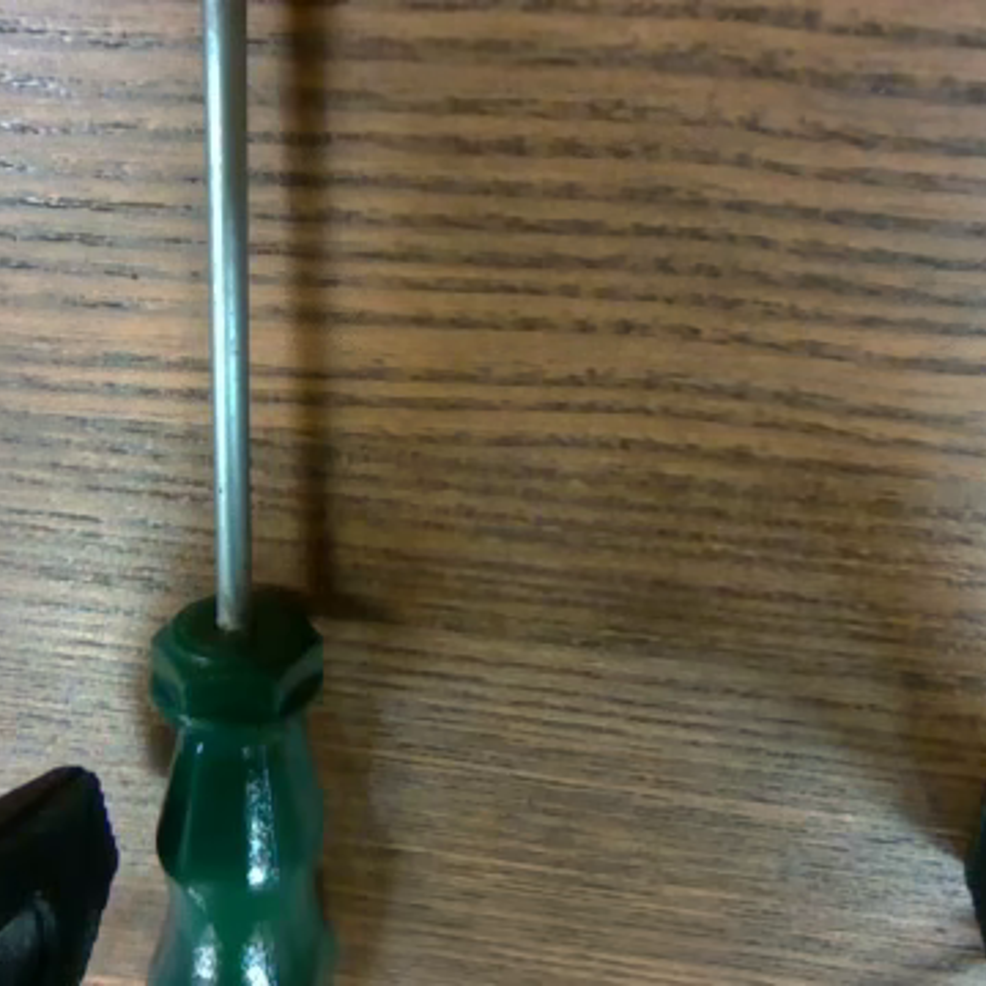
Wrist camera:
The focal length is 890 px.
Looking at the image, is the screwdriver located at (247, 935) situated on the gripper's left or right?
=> left
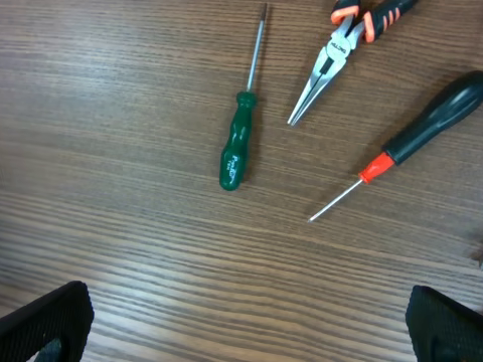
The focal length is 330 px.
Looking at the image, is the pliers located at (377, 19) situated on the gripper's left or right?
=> right
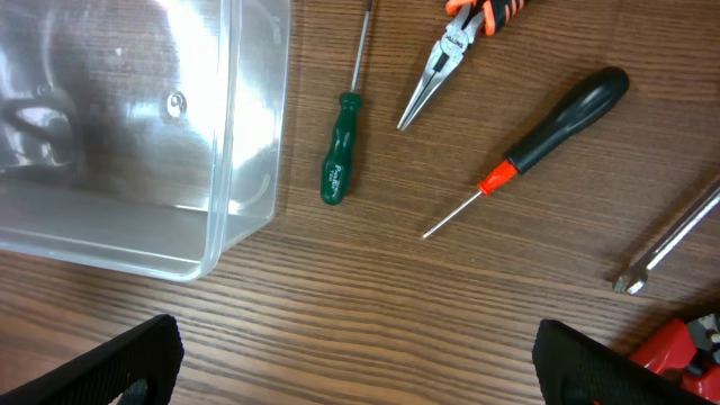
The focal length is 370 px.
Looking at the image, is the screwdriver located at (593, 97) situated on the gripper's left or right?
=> right
